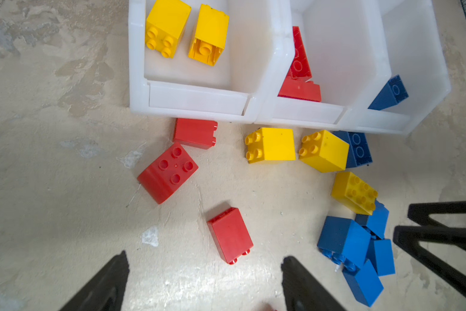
If the picture were mirrored top-to-bottom, would the yellow brick seen at 166,20 then sit nearer the top edge than the blue brick seen at 364,283?
[a] no
[b] yes
a
If you walked around to the far side and faced the camera, would the blue brick seen at 364,283 be on your right or left relative to the studded red square brick seen at 174,167?
[a] left
[b] right
a
If the blue brick seen at 364,283 and the yellow brick seen at 166,20 swapped places, would the blue brick seen at 364,283 end up farther left in the picture?
[a] yes
[b] no
a
If a scanner read this picture from top to bottom, which of the yellow brick seen at 166,20 or the studded red square brick seen at 174,167 would get scanned last?
[a] the yellow brick
[b] the studded red square brick
b
If you slide a sheet of paper down over the printed photo from its top edge, which of the blue brick seen at 364,283 or the studded red square brick seen at 174,167 gets hidden first?
[a] the blue brick
[b] the studded red square brick
b
